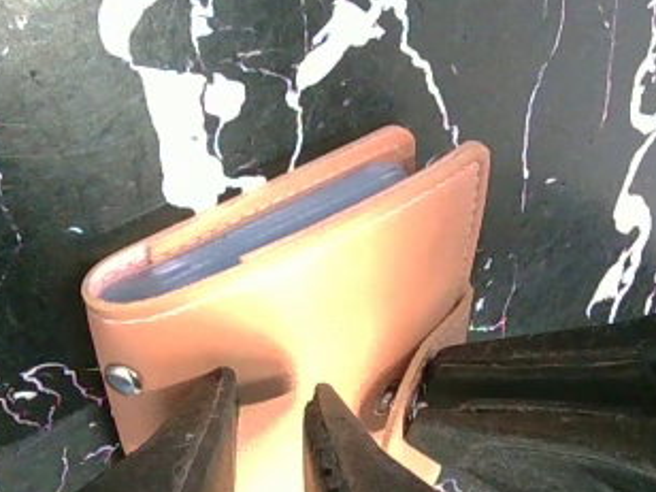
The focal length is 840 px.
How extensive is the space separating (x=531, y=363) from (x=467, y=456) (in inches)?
0.86

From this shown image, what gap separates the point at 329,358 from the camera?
0.505 feet

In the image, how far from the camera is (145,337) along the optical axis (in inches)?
5.02

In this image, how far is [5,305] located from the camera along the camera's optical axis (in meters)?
0.124

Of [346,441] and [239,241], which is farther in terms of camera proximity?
[239,241]

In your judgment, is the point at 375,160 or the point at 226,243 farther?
the point at 375,160

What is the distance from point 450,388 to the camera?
173 mm

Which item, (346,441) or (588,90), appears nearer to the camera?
(346,441)

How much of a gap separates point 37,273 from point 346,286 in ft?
0.171

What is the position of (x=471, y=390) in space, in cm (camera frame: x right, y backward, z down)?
(2.9, -17.1, 3.0)

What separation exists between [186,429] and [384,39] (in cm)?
7.7

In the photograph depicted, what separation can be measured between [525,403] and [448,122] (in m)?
0.058

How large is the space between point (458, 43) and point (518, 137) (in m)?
0.038

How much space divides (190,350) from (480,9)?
0.085 metres

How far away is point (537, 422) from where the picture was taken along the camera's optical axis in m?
0.151

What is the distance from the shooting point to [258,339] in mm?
140

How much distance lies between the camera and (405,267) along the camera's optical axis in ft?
0.512

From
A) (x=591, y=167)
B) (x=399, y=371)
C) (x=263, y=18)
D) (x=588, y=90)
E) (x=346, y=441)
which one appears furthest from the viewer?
(x=591, y=167)

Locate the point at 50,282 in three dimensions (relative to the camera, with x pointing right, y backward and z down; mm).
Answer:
(-43, -128, 6)

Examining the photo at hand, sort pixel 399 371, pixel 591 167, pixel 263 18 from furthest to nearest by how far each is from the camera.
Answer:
pixel 591 167
pixel 399 371
pixel 263 18

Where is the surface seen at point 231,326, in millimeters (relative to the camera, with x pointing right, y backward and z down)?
(-16, -135, 13)

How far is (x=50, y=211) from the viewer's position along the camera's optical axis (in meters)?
0.121

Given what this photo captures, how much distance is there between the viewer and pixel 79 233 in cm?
12.7
